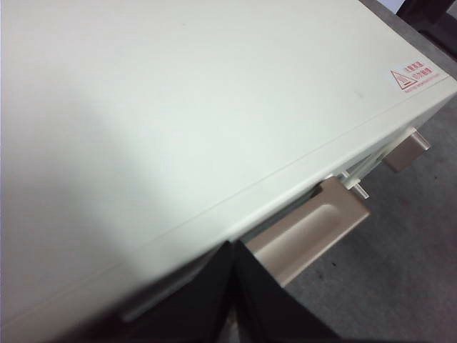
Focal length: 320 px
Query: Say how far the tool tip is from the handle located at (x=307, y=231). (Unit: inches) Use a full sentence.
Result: The separation between the fingertips and the handle located at (x=307, y=231) measures 1.5 inches.
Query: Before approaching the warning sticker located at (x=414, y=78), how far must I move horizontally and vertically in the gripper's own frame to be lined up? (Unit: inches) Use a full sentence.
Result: The in-plane displacement from the gripper axis to the warning sticker located at (x=414, y=78) amounts to 4.6 inches to the right and 2.1 inches up.
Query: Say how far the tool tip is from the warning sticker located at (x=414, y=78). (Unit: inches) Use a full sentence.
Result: The separation between the fingertips and the warning sticker located at (x=414, y=78) measures 6.9 inches.
